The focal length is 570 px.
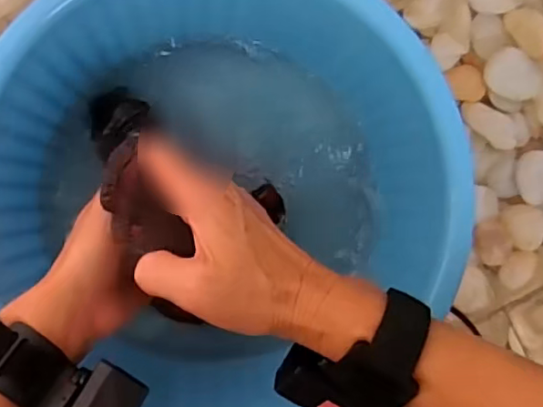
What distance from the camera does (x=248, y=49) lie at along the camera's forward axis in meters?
0.487

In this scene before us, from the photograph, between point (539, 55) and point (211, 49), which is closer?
point (211, 49)

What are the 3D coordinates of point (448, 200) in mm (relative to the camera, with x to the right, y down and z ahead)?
(118, -2, 400)

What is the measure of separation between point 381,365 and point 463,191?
0.163m

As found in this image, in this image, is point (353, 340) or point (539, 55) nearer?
point (353, 340)

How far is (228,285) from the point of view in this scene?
0.273 meters

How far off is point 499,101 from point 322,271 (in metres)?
0.346

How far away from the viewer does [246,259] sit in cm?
28.0

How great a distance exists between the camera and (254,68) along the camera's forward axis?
1.587ft

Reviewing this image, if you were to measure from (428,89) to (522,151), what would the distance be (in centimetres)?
21.5

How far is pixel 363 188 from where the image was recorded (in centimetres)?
48.2

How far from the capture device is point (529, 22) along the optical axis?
1.823ft

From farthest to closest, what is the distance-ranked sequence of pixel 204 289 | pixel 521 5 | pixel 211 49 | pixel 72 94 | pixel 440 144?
pixel 521 5, pixel 211 49, pixel 72 94, pixel 440 144, pixel 204 289

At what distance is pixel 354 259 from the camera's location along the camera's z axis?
0.484 meters

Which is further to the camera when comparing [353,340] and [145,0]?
[145,0]

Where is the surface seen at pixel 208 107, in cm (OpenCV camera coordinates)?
(-5.4, -8.0, 47.2)

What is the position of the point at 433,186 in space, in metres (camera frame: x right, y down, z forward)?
(0.111, -0.012, 0.411)

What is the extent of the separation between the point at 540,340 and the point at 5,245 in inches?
19.35

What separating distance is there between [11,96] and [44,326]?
0.170m

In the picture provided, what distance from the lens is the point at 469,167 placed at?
1.286 feet

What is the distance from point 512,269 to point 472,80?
181mm

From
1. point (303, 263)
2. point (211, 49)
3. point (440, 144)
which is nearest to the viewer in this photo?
point (303, 263)

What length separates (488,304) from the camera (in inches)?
22.13
